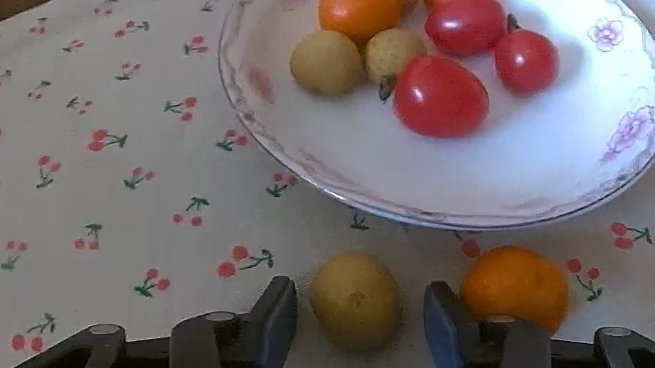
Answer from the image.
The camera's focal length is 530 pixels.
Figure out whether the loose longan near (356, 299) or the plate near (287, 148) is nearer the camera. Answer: The loose longan sits closer.
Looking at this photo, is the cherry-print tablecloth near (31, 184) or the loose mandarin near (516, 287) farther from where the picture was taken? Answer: The more distant is the cherry-print tablecloth.
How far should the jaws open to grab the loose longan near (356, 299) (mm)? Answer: Looks like 26 mm.
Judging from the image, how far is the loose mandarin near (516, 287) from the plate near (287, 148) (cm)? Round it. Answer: They're about 9 cm apart.
